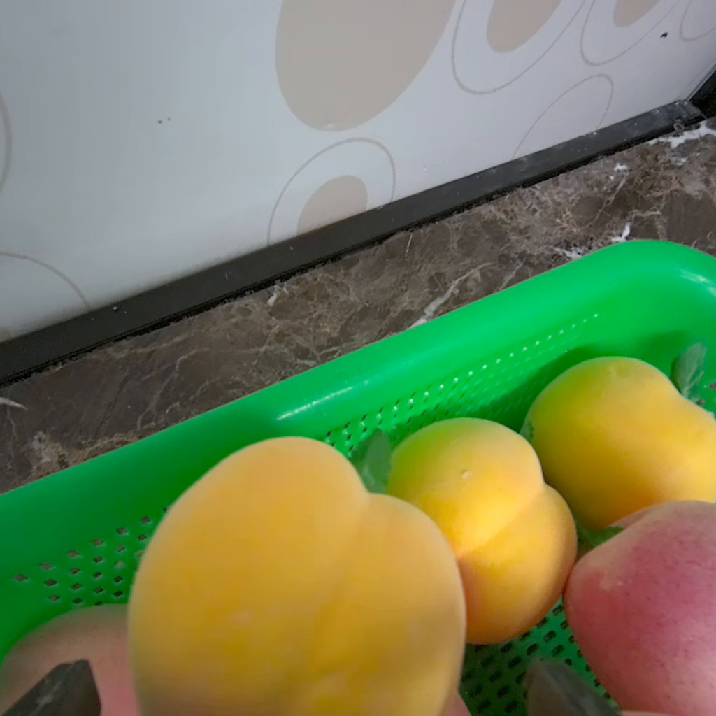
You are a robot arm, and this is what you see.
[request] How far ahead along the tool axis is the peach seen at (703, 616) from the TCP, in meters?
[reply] 0.033 meters
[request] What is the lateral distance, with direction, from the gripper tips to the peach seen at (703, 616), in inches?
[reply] Right by 4.4 inches
